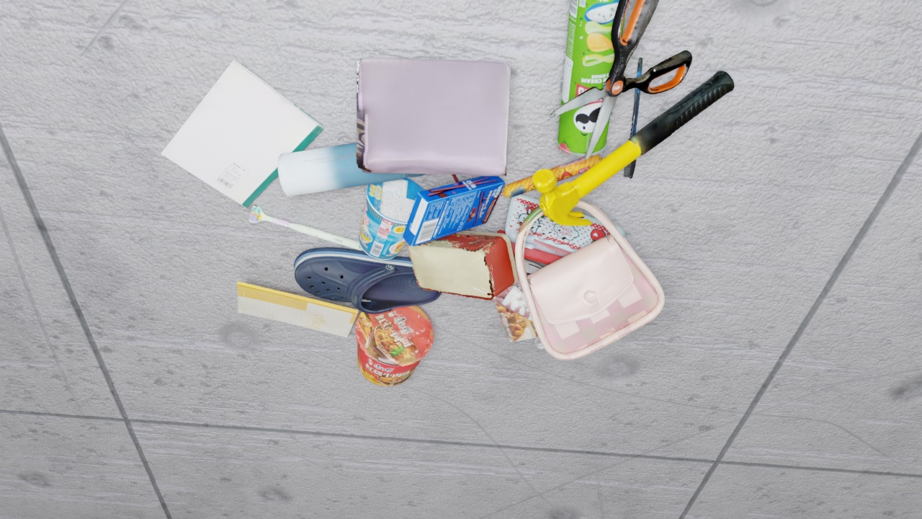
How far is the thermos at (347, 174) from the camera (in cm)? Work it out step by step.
Edge pixels: (286, 194), (418, 174)
Real size across the view ≈ 19.3 cm
Size in the image = √((418 - 286)² + (194 - 174)²) = 134 px
Focal length ≈ 660 px
Depth = focal length × real size / size in the image = 660 × 19.3 / 134 = 95.1 cm
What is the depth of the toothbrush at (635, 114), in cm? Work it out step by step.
Edge pixels: (642, 58), (627, 177)
Real size across the view ≈ 16.9 cm
Size in the image = √((642 - 627)² + (177 - 58)²) = 120 px
Depth = focal length × real size / size in the image = 660 × 16.9 / 120 = 92.9 cm
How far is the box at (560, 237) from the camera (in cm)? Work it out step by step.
Edge pixels: (509, 202), (607, 234)
Real size across the view ≈ 16.2 cm
Size in the image = √((607 - 509)² + (234 - 202)²) = 103 px
Depth = focal length × real size / size in the image = 660 × 16.2 / 103 = 103.8 cm
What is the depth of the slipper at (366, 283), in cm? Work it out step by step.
Edge pixels: (293, 272), (440, 294)
Real size across the view ≈ 24.8 cm
Size in the image = √((440 - 293)² + (294 - 272)²) = 149 px
Depth = focal length × real size / size in the image = 660 × 24.8 / 149 = 109.9 cm
